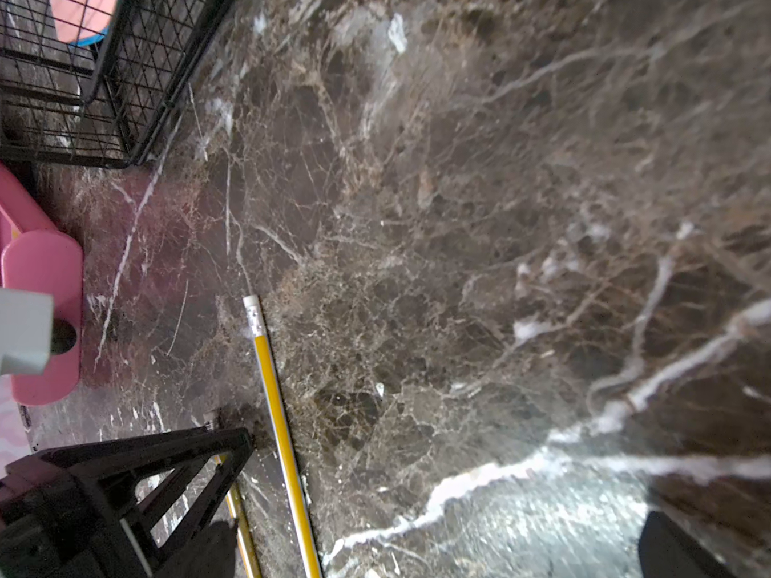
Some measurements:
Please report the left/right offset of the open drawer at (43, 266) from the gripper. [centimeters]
31.4 to the left

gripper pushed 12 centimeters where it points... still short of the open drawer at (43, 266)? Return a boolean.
True

